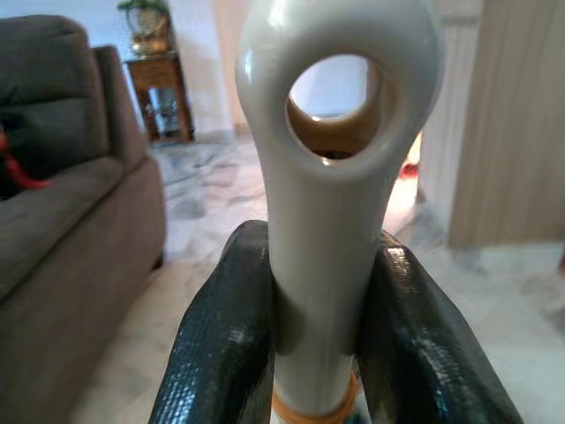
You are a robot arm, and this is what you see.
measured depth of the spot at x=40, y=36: 0.912 m
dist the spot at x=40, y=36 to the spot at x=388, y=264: 1.155 m
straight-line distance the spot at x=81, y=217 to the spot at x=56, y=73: 0.388 m
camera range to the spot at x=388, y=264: 0.073 m
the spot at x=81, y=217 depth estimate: 0.880 m
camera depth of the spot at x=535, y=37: 1.028 m
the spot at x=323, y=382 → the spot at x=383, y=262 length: 0.034 m
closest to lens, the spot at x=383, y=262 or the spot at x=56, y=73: The spot at x=383, y=262
